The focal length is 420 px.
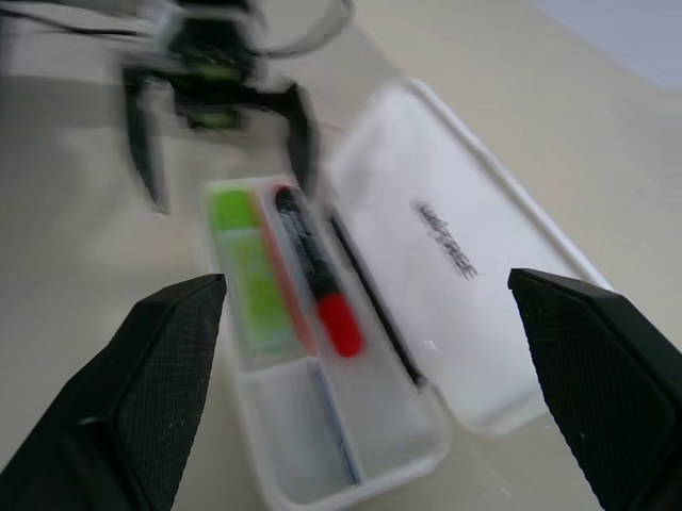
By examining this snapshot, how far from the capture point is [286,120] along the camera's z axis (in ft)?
0.892

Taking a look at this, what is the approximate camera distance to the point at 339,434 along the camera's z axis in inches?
7.64

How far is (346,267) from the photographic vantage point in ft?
0.865

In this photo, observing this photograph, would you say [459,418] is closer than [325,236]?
Yes

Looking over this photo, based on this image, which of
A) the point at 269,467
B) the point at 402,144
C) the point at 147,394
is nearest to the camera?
the point at 147,394

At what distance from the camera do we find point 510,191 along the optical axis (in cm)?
19.1

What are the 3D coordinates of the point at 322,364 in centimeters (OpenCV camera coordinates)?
(-0.7, 5.7, 21.9)

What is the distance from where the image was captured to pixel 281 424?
7.77 inches

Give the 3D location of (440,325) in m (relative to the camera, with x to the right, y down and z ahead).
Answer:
(0.052, 0.035, 0.208)

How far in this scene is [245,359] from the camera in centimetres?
22.1

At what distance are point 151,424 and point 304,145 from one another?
0.222 m

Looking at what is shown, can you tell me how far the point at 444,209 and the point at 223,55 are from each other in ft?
0.472

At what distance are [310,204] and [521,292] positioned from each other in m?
0.202

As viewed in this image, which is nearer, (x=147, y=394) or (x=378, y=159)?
(x=147, y=394)

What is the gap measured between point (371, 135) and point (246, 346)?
0.481 ft

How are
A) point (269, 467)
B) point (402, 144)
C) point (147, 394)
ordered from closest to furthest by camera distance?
1. point (147, 394)
2. point (269, 467)
3. point (402, 144)

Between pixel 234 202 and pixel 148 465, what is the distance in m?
0.223

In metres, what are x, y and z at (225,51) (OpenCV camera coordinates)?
(-0.059, -0.110, 0.225)

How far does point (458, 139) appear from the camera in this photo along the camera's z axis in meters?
0.216

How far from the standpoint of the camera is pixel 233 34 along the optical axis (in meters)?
0.225

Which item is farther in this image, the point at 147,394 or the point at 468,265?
the point at 468,265

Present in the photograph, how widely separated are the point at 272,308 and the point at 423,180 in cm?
10.8

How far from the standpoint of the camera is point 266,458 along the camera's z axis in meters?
0.187
